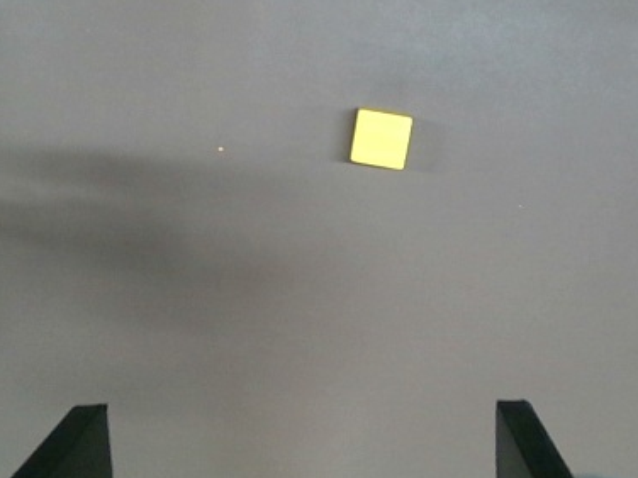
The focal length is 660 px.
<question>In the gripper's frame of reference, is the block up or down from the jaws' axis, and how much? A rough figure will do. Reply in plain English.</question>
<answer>Go 41 mm up.</answer>
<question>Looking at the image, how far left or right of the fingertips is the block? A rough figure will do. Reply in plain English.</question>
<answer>Looks like 48 mm right.</answer>
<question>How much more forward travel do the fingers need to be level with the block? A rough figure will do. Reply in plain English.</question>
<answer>The block is 445 mm ahead.</answer>
